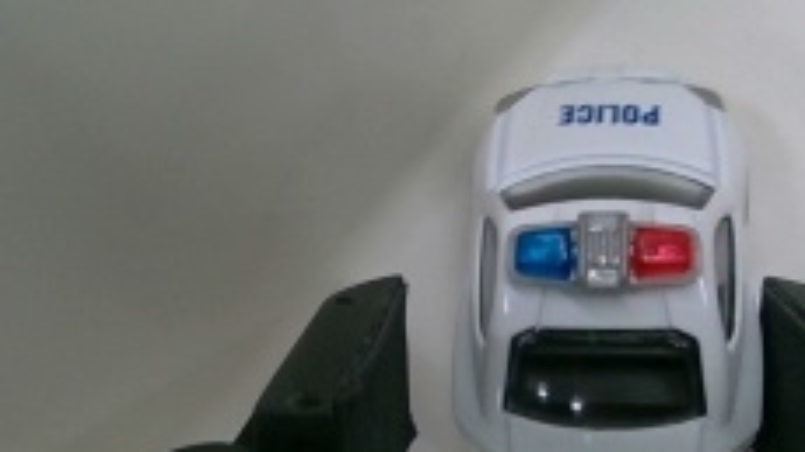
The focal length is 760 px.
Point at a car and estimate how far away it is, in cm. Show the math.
Position in the image: (607, 359)
Opposite edges: (463, 294), (754, 294)
Size in pixels = 754 - 463 = 291 px
Physical size: about 3.6 cm
Depth = focal length * physical size / size in pixels = 760 * 3.6 / 291 = 9.4 cm
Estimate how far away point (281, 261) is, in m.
0.113
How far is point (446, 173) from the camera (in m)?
0.128
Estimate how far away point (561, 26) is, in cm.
13.0
